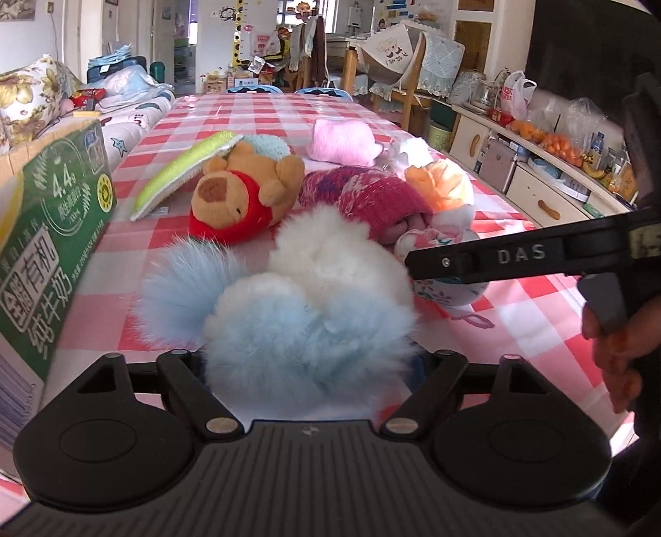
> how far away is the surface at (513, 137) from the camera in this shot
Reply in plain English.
The distance from the camera to the surface at (513, 137) is 121.8 cm.
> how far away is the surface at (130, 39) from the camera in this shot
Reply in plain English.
The distance from the camera to the surface at (130, 39) is 255.8 cm.
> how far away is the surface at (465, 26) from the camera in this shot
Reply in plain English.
The distance from the camera to the surface at (465, 26) is 156.3 cm.
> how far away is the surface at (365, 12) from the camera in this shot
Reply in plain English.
The distance from the camera to the surface at (365, 12) is 463.4 cm.
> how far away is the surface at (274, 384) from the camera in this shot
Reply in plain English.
The distance from the camera to the surface at (274, 384) is 10.6 cm.
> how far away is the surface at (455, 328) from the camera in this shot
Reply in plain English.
The distance from the camera to the surface at (455, 328) is 16.2 cm.
